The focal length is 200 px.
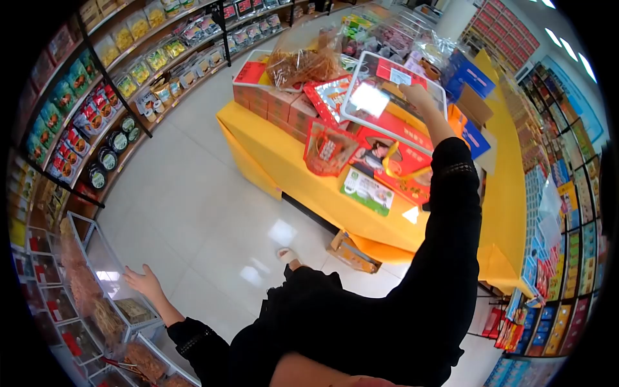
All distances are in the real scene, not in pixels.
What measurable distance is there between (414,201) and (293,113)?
0.603 meters

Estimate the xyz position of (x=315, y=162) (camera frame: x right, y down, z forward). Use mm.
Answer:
(15, -100, 715)

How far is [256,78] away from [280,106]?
158mm

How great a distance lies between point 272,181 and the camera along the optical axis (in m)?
1.150

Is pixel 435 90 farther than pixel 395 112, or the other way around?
pixel 435 90

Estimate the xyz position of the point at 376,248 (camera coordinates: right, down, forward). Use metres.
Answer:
(0.369, 0.331, 1.062)

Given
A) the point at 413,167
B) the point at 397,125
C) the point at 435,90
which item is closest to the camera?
the point at 397,125

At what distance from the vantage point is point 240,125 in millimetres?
808

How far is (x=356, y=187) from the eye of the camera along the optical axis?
0.751m

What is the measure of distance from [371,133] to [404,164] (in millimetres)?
158

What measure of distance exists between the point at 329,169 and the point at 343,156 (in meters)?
0.085

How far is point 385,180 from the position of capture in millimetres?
758

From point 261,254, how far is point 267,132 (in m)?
0.842

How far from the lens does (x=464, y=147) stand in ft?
0.931

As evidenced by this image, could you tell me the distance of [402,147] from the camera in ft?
1.892

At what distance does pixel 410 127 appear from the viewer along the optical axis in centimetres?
55.4

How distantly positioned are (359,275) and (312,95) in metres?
0.994

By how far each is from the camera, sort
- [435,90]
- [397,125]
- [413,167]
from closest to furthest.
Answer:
[397,125] < [413,167] < [435,90]

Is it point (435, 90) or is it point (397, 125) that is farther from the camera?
point (435, 90)

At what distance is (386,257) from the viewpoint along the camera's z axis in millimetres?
1049

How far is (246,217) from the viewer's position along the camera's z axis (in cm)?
138.2

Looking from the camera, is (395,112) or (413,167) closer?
(395,112)

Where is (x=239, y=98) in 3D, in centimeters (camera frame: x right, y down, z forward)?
(-32.6, -41.1, 79.0)
